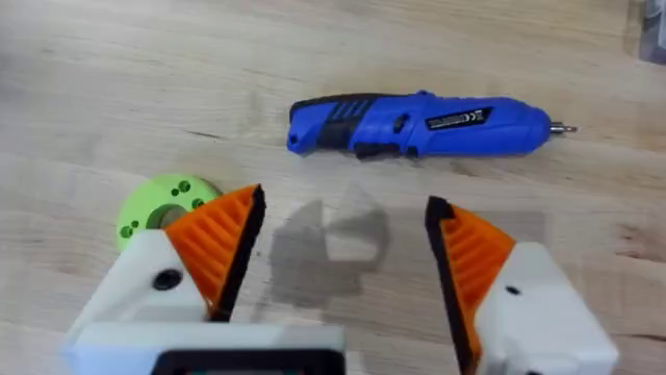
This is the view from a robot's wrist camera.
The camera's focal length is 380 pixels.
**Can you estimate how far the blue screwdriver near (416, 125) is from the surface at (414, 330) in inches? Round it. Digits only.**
6

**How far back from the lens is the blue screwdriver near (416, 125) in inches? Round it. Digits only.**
11

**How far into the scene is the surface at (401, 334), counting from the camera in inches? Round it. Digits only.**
12

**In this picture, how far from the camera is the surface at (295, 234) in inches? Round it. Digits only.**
12

